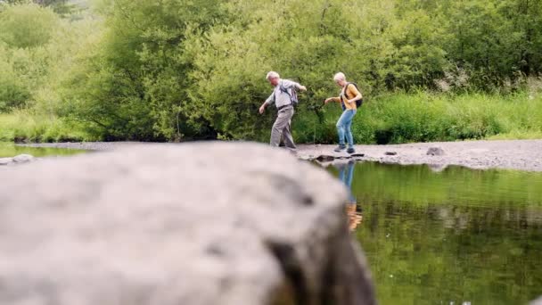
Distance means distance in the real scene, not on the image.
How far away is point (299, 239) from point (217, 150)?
591mm

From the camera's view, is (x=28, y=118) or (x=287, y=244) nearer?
(x=287, y=244)

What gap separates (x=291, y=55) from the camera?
25.6 metres

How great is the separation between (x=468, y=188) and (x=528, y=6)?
77.3 feet

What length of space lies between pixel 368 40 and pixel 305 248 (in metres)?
24.3

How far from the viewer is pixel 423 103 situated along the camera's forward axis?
2600 cm

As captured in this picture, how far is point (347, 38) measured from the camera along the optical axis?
26.4m

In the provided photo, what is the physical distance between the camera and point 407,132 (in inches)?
1019

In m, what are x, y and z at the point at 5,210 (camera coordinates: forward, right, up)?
(2.37, -0.80, -0.18)

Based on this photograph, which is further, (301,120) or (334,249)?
(301,120)

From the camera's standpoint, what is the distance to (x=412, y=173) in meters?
15.5

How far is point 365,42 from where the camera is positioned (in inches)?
1015

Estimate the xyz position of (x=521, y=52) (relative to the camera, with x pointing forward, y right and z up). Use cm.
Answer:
(3359, 1075, 429)

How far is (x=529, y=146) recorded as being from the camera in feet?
65.4

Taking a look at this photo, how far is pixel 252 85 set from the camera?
86.6 feet

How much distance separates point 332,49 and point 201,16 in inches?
285

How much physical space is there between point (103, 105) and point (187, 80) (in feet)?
14.7

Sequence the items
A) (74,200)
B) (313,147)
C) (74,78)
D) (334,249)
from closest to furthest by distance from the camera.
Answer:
(74,200), (334,249), (313,147), (74,78)

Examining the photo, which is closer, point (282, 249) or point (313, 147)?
point (282, 249)

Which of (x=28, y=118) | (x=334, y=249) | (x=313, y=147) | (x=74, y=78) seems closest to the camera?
(x=334, y=249)

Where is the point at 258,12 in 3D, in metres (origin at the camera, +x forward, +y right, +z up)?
(26.27, -0.40, 4.70)

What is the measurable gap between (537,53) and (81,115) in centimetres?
1977

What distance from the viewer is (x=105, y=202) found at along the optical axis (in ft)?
7.91
